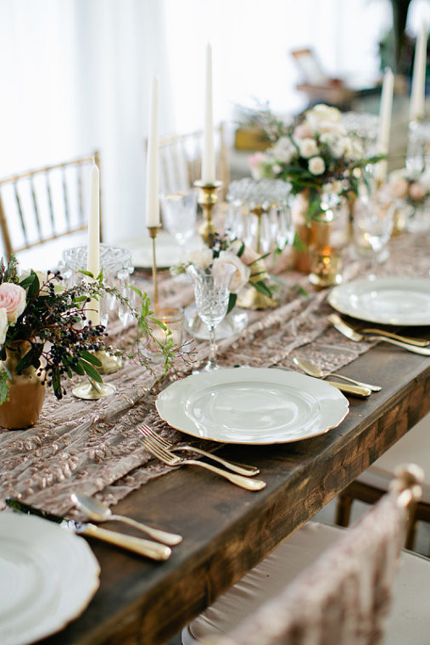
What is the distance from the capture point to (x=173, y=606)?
79cm

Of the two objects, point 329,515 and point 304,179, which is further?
point 329,515

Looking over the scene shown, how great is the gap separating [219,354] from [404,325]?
1.29 ft

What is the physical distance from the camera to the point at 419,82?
7.56ft

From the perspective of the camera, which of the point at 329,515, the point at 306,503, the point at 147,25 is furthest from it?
the point at 147,25

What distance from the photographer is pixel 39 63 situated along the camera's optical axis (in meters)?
2.98

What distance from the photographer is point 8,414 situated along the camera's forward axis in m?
1.07

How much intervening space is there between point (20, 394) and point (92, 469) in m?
0.18

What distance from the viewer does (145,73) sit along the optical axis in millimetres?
3584

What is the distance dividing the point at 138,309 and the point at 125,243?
68 cm

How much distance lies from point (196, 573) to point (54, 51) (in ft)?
9.01

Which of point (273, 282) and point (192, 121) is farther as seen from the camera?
point (192, 121)

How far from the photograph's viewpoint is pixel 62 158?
3.23 meters

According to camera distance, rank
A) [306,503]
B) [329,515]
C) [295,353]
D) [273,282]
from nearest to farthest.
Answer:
[306,503], [295,353], [273,282], [329,515]

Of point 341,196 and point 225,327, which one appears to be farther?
point 341,196

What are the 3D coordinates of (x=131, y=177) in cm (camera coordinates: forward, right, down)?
(364, -43, -74)

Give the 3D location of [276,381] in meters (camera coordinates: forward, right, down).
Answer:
(1.18, 0.10, 0.10)

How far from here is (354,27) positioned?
18.3 feet

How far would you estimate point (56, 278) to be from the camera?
3.42ft

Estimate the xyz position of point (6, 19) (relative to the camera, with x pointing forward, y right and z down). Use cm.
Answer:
(277, -80, -117)

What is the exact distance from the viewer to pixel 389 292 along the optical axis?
1.61 meters

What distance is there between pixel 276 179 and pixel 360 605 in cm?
131

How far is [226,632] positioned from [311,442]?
33cm
